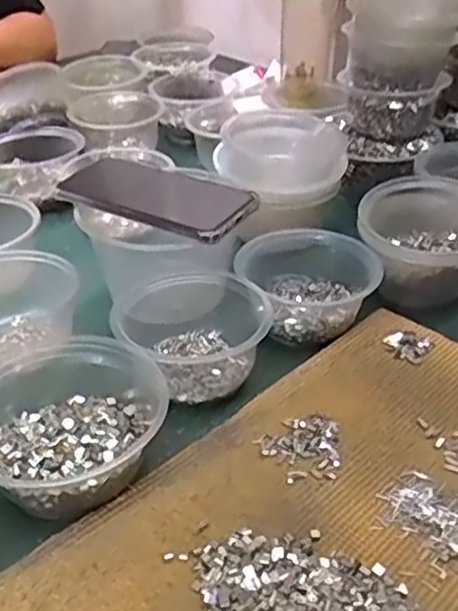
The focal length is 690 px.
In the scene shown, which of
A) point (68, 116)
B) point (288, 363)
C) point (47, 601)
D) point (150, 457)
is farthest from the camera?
point (68, 116)

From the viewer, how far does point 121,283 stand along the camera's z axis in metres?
0.589

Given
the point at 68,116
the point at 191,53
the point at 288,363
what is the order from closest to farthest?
the point at 288,363
the point at 68,116
the point at 191,53

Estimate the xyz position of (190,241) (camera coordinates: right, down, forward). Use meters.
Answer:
(-0.029, -0.047, 0.527)

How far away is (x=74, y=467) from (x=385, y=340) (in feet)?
0.887

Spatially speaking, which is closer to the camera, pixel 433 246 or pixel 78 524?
pixel 78 524

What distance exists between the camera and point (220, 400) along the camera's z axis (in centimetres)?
51.2

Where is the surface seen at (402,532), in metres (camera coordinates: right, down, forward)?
(0.102, 0.133, 0.396)

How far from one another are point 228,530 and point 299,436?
0.284ft

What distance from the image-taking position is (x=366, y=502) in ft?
1.364

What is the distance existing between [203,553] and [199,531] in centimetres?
2.2

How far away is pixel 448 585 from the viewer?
36.5 centimetres

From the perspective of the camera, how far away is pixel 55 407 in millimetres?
475

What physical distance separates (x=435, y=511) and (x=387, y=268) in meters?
0.229

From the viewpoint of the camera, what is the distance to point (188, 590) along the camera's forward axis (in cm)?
36.6

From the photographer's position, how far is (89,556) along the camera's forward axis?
386 millimetres

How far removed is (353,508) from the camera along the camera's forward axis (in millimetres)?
412

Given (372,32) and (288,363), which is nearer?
(288,363)

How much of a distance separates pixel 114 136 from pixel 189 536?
60.1 cm

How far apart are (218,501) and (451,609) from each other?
14.7 cm

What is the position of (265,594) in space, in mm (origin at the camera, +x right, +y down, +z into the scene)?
(19, 151, 345)

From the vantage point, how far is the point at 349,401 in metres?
0.492

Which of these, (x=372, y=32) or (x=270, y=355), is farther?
(x=372, y=32)
